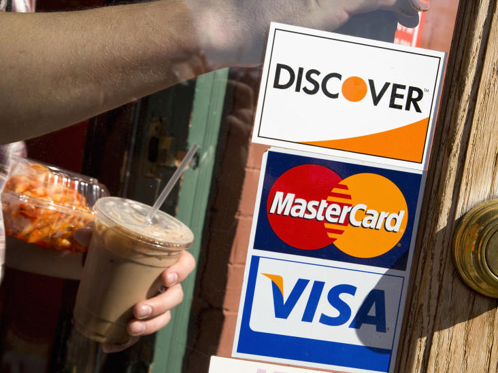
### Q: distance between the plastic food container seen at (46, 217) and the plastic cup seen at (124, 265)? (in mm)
Roughly 90 mm.

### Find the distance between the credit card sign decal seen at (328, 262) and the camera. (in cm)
The camera is 61.2 cm from the credit card sign decal seen at (328, 262).

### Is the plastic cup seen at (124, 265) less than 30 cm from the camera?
no

